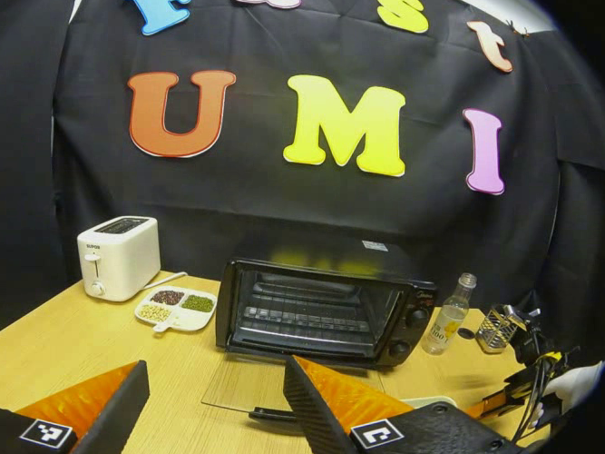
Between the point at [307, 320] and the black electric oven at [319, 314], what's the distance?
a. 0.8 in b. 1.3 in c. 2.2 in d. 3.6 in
b.
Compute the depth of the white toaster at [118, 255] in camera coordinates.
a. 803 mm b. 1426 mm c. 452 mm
c.
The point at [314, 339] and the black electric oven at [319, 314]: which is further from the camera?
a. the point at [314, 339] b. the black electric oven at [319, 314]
b.
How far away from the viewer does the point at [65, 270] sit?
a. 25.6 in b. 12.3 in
a.
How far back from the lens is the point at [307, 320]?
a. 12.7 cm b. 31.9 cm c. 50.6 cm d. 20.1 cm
c.
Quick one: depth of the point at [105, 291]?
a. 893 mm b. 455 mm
b.
